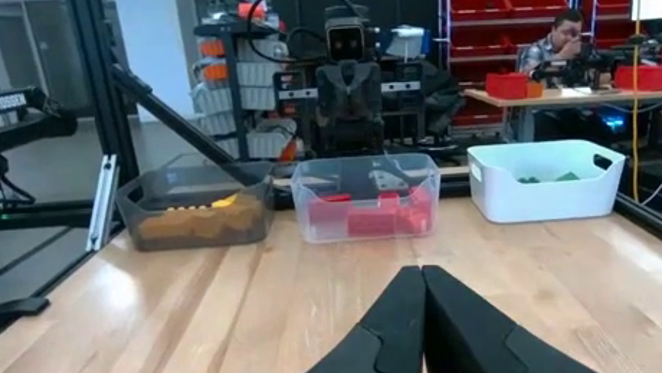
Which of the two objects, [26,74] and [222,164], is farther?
[26,74]

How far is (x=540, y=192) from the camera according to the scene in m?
0.57

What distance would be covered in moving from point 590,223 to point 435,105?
2.92m

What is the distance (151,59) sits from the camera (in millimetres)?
4283

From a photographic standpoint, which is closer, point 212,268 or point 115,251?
point 212,268

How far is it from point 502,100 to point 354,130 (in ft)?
6.05

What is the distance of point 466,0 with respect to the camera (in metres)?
3.73

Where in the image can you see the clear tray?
(364,166)

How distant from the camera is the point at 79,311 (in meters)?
0.48

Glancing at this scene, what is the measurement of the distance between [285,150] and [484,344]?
2.67 meters

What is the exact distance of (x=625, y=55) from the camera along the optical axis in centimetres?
243.7

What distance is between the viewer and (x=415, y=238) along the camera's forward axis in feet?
1.89

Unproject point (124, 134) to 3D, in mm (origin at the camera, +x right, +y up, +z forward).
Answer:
(-295, 74, 705)

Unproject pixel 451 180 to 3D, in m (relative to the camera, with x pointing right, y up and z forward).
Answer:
(0.193, 0.009, 0.735)

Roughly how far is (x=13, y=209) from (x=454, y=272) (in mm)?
693

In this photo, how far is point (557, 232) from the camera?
1.810ft

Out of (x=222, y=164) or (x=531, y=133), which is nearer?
(x=222, y=164)

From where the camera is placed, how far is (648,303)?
39.0 centimetres
